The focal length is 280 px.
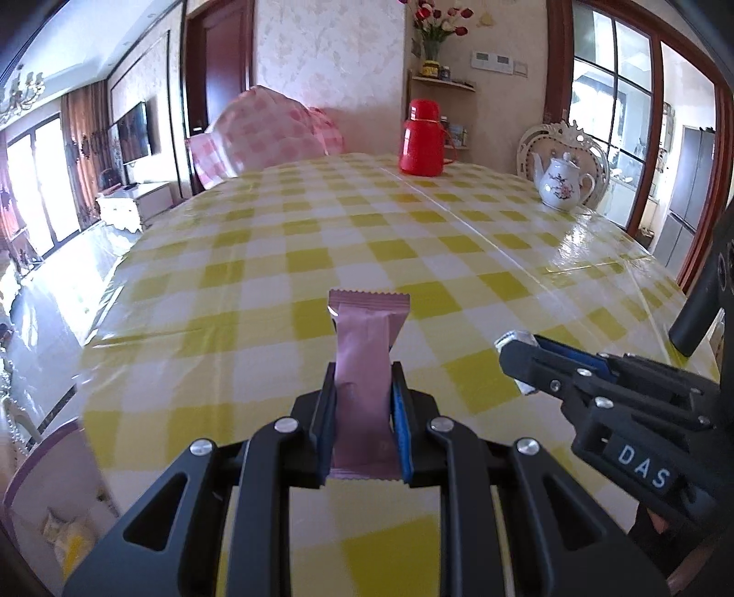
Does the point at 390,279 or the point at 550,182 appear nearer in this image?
the point at 390,279

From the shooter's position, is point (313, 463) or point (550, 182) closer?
point (313, 463)

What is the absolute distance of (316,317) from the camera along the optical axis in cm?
26.8

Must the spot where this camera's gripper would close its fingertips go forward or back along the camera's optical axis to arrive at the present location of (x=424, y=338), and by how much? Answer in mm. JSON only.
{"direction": "forward", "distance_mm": 120}

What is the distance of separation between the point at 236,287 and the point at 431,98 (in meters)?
1.481

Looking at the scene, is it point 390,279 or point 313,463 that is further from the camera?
point 390,279

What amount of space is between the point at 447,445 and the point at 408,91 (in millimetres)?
1502

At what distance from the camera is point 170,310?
266 millimetres

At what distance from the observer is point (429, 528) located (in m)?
0.124

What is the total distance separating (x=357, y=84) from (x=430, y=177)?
874 millimetres

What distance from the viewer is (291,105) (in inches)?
44.57

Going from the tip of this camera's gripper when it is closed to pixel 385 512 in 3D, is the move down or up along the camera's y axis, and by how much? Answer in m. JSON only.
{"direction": "down", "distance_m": 0.089}

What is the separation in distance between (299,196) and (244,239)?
21.9cm

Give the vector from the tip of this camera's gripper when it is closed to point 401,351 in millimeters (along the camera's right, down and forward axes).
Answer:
(30, 7, 107)

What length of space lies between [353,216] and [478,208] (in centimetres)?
28.3

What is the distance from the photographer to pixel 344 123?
1.305m

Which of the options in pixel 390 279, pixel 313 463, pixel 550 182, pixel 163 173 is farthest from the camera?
pixel 163 173

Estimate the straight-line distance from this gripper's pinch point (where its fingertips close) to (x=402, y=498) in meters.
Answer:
0.087

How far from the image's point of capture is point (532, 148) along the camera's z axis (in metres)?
1.165

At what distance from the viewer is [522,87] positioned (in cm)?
102.1

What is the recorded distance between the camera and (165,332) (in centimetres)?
23.9

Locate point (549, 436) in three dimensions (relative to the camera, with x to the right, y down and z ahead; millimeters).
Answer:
(141, 103, 165)

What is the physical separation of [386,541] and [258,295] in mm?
259

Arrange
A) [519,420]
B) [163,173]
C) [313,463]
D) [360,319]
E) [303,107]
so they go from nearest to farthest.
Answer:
[313,463] < [360,319] < [519,420] < [303,107] < [163,173]

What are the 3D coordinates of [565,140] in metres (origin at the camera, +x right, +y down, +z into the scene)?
(1.053, -0.849, 1.029)

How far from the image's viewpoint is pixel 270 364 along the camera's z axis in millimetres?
219

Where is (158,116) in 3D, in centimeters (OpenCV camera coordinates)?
(-213.5, -191.1, 183.5)
